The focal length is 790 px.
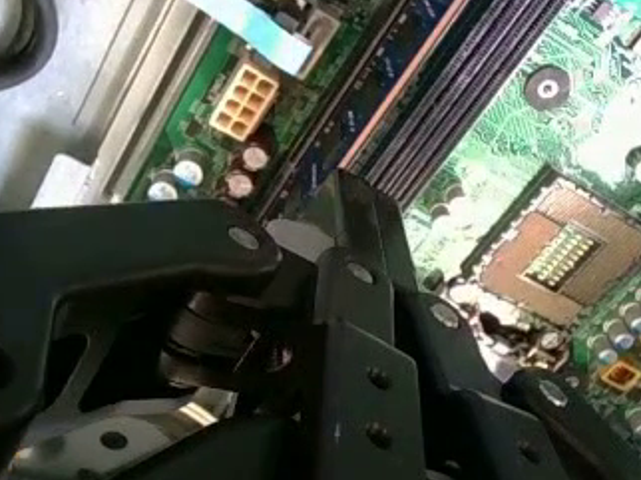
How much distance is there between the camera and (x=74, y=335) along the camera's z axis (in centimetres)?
9.3

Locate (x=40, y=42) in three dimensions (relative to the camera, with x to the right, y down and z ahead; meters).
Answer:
(-0.072, -0.051, 0.202)

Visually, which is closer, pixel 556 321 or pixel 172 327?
pixel 172 327

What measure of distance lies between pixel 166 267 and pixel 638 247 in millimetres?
174

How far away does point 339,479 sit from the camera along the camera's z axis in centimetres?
7.2

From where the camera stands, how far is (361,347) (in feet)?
0.311

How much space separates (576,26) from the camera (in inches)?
7.71

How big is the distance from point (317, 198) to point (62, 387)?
0.068m

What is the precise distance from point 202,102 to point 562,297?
0.401ft

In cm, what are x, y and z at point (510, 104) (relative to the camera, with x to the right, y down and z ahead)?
(5.0, -3.6, 20.7)

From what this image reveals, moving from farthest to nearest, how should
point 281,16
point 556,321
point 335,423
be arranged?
point 556,321 > point 281,16 > point 335,423

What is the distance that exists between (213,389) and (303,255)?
27 mm

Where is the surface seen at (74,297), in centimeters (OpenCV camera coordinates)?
(-2.7, 0.6, 8.5)

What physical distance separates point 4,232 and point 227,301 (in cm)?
3.1

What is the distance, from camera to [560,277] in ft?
0.778

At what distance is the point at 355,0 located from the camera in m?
0.190

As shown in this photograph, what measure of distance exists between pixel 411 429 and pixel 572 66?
145mm

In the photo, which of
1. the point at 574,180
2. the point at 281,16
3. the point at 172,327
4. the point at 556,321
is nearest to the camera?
the point at 172,327

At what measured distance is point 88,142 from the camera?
22.6 centimetres

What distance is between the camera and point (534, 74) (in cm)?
20.2

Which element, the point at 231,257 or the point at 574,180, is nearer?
the point at 231,257

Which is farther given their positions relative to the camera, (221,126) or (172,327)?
(221,126)

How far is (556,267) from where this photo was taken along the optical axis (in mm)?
235
